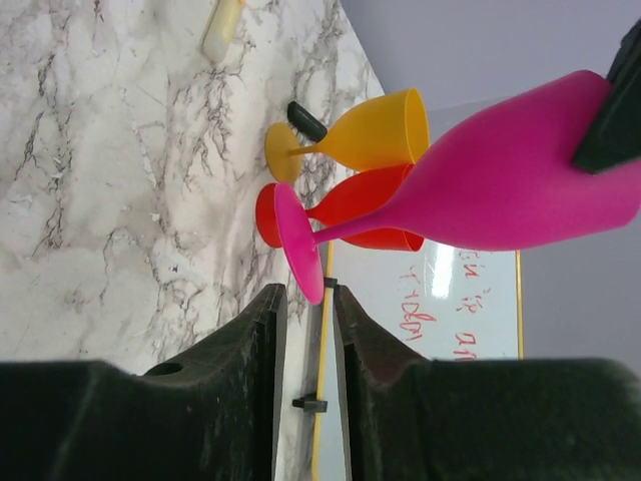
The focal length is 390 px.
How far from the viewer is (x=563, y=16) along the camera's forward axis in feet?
2.151

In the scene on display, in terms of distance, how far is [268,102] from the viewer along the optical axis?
1.497 ft

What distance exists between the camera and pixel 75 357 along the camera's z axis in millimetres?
258

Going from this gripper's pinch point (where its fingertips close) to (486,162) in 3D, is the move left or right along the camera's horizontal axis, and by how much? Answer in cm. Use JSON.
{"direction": "right", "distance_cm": 8.2}

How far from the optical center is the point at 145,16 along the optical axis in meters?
0.314

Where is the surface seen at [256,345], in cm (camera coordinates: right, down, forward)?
(-1.6, 2.4, 9.4)

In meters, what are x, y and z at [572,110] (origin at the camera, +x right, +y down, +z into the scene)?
(0.109, -0.058, 0.171)

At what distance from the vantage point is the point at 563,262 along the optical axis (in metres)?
0.649

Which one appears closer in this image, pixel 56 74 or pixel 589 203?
pixel 589 203

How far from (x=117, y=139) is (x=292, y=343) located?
0.299m

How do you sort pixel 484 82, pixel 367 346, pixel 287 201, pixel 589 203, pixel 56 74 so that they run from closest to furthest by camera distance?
pixel 367 346 → pixel 589 203 → pixel 287 201 → pixel 56 74 → pixel 484 82

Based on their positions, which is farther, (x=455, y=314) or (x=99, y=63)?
(x=455, y=314)

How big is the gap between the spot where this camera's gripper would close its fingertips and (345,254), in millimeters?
377

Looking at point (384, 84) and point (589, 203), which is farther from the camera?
point (384, 84)

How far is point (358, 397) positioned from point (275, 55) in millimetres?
486

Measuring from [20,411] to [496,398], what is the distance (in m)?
0.038

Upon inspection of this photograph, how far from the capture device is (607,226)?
18.9cm

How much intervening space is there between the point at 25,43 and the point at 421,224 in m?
0.262

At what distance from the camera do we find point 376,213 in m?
0.218

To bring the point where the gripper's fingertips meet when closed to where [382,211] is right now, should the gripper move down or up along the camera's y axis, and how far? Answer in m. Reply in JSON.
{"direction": "up", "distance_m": 0.037}

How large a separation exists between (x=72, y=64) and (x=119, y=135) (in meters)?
0.053

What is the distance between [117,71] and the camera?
0.291 meters

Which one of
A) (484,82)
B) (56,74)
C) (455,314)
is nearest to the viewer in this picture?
(56,74)

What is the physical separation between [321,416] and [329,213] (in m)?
0.254

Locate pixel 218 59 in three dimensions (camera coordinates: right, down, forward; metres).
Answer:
(-0.101, -0.178, 0.378)

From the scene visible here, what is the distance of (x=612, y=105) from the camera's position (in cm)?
16.3

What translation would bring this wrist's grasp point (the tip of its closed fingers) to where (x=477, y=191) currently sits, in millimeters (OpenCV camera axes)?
(78, -44, 35)
